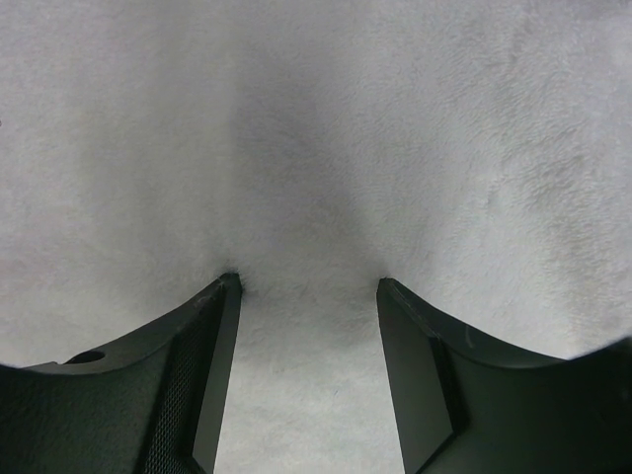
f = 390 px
Prompt: Which object, the white towel at 316,128 or the point at 311,350, has more distance to the camera?
Response: point at 311,350

Prompt: How far from the point at 311,350 is the white towel at 316,128, in cm? Leave out the unit.
Response: 8.8

Prompt: Work out how far the point at 589,132 is from the camera's viewpoint. (in cm) Leave out the unit.
Response: 13.1

Prompt: Quick one: depth of the point at 569,120, in cm? Leave out the unit.
Response: 12.9

Prompt: Measure the point at 569,120 to the point at 265,205, straight line. (in cm) Leave out the unit.
Response: 10.7

